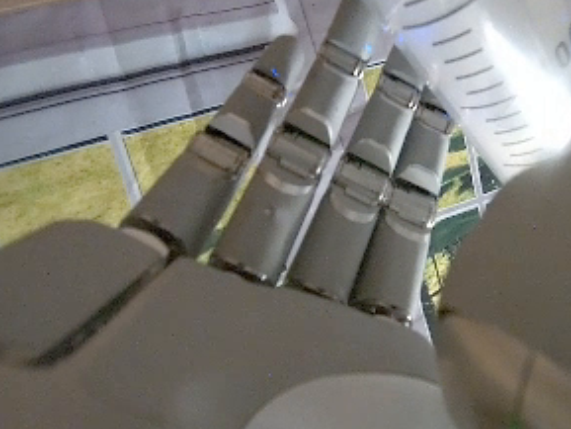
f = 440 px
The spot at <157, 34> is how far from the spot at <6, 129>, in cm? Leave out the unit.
16.0
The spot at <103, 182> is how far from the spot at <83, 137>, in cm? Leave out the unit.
4.5
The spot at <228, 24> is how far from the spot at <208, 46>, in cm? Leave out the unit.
3.1
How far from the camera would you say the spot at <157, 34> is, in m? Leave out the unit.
0.486
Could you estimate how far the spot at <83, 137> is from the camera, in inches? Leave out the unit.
19.0
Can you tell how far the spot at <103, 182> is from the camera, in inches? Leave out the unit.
19.2
